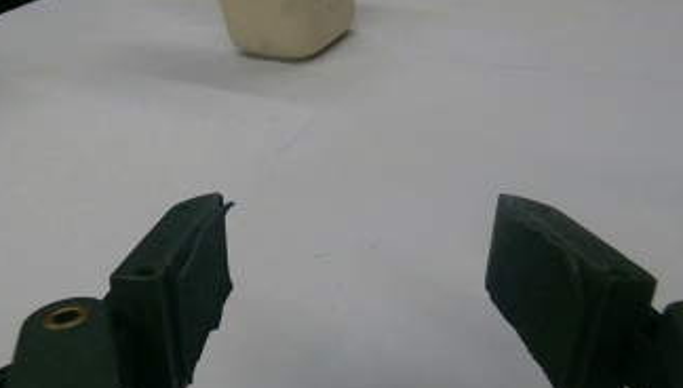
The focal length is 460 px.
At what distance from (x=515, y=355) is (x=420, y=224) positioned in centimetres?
6.4

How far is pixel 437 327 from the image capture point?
0.485ft

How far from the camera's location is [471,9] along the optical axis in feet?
1.232

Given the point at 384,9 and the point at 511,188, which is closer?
the point at 511,188

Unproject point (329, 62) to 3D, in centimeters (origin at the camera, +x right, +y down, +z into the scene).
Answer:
(-0.8, -9.1, 32.2)

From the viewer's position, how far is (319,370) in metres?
0.140

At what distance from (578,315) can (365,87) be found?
0.758 ft

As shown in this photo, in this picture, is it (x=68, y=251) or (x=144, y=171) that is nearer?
(x=68, y=251)

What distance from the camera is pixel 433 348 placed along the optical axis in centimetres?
14.2

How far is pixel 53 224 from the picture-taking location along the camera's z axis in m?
0.212

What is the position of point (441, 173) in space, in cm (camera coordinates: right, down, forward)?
(4.5, -0.9, 21.1)

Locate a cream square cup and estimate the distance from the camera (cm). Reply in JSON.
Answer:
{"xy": [285, 5], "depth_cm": 29.9}

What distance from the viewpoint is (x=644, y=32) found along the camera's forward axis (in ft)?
1.003

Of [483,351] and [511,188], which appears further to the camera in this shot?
[511,188]

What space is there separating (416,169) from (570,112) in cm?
9.0

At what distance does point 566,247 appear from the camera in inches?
3.12

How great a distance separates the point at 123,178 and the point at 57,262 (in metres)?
0.060

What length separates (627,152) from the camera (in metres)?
0.209
